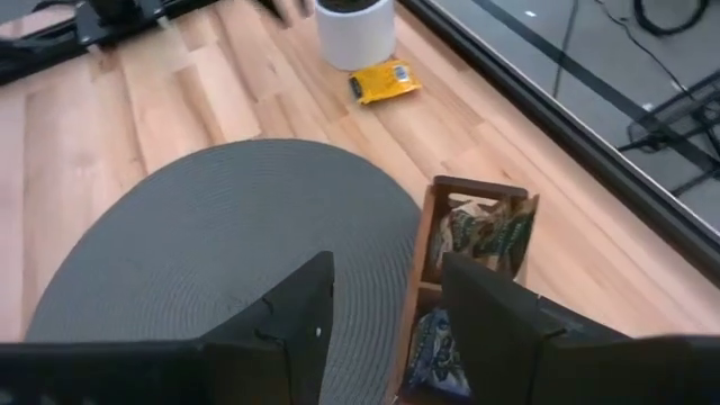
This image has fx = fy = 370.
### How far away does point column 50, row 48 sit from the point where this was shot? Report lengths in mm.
518

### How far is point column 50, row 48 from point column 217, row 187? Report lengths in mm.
385

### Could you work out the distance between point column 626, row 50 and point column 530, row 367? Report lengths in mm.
1993

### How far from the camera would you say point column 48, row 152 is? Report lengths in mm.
442

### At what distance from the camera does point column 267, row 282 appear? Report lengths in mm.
321

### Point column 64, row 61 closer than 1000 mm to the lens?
Yes

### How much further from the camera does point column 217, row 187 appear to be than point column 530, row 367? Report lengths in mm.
317

